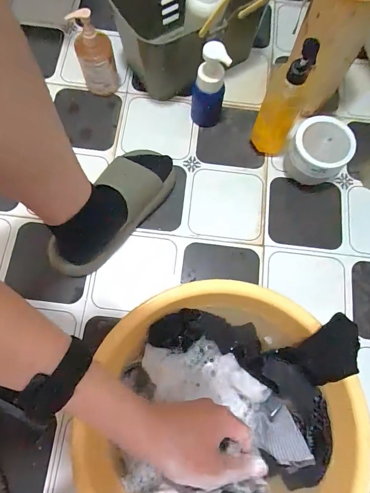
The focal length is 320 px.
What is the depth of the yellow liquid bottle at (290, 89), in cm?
54.0
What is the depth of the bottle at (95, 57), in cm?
59.7
